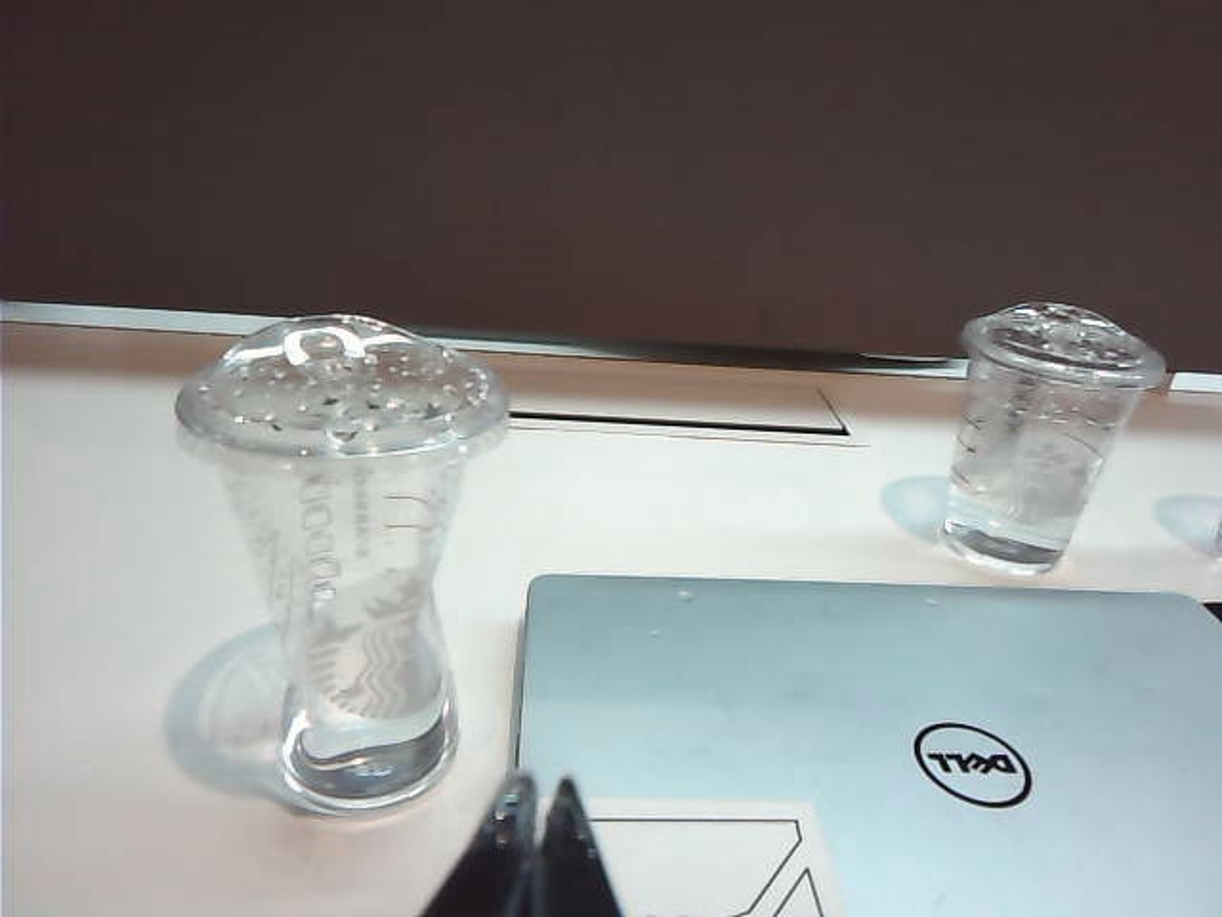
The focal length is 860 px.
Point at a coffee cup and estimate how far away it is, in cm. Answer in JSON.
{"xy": [352, 572], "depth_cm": 24.3}
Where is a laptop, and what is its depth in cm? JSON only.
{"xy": [862, 746], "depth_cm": 31.9}
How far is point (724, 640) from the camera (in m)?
0.37
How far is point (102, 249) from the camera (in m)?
0.69
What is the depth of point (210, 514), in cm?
46.6
